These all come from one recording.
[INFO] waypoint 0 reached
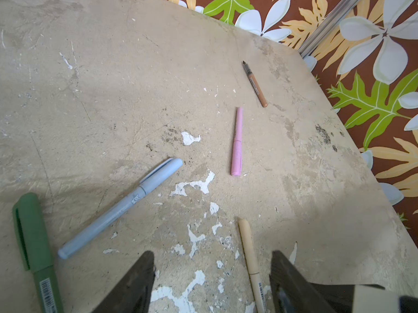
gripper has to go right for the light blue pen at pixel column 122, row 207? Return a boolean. false
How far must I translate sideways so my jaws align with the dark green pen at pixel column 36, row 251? left 132 mm
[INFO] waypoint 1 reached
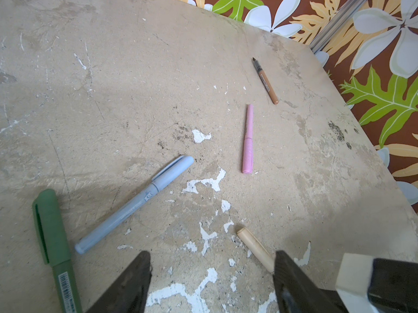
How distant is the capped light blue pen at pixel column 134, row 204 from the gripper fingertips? 115 mm
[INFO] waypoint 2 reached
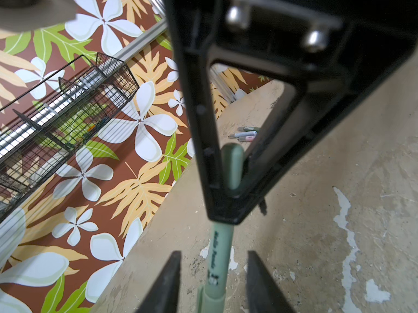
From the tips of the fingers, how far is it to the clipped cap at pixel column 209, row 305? 19 mm
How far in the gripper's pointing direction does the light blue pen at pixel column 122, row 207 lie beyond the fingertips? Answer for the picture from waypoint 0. 79 mm
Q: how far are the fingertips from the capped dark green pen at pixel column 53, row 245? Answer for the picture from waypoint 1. 132 mm
